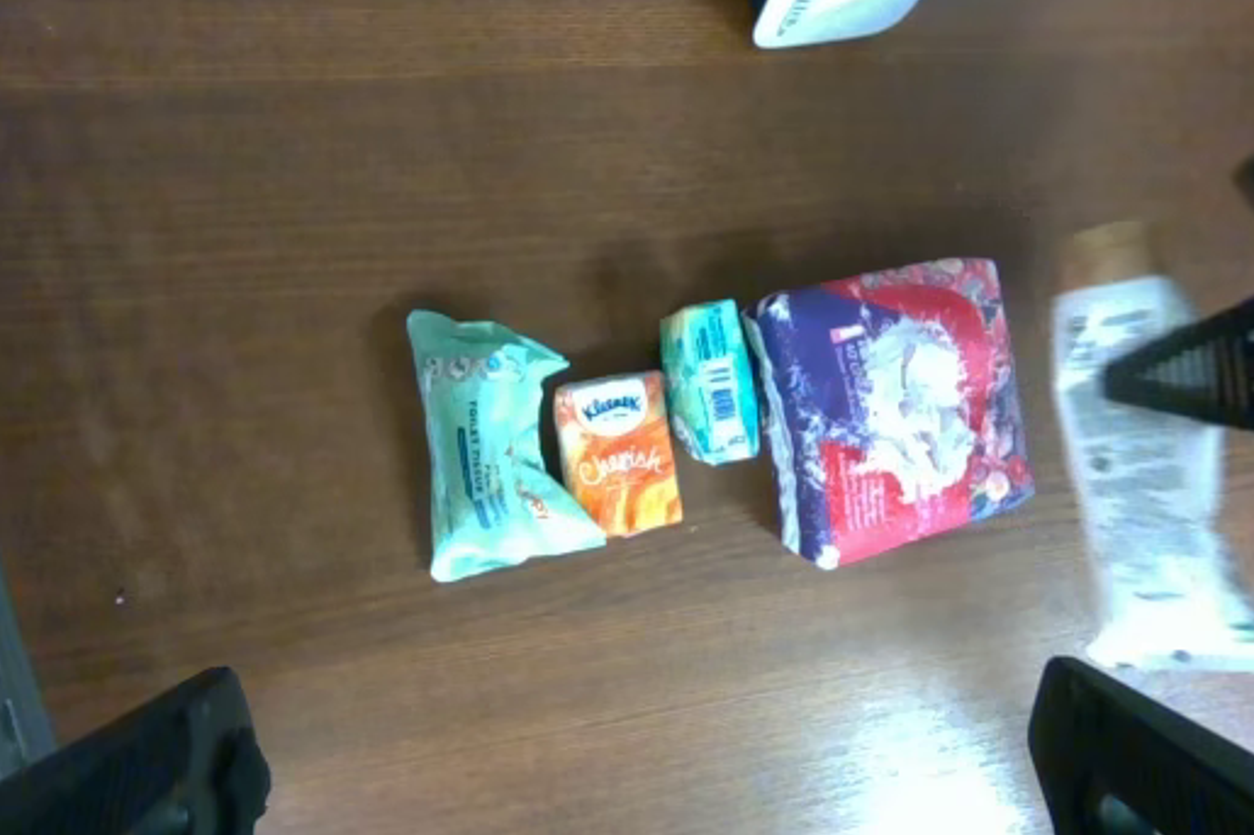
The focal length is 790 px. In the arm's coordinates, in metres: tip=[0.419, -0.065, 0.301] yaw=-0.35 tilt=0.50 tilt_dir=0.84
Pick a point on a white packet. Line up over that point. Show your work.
White packet: at (1145, 454)
Going straight down, the gripper lands at: (527, 504)
Offset right in the image: about 0.277 m
Offset up in the image: about 0.025 m
Image right, in the arm's axes = (cos(yaw), sin(yaw)) = (cos(-0.35), sin(-0.35)) = (0.939, -0.343)
Image up, in the arm's axes = (-sin(yaw), cos(yaw)) = (0.343, 0.939)
Move = offset right * image right + offset up * image up = 0.277 * (0.939, -0.343) + 0.025 * (0.343, 0.939) = (0.269, -0.072) m
New position = tip + move = (0.419, -0.065) + (0.269, -0.072) = (0.688, -0.137) m
Length of the move = sqrt(0.269^2 + (-0.072)^2) = 0.278 m
Lined up before the move (within 0.02 m)? 0.278 >= 0.02, so no
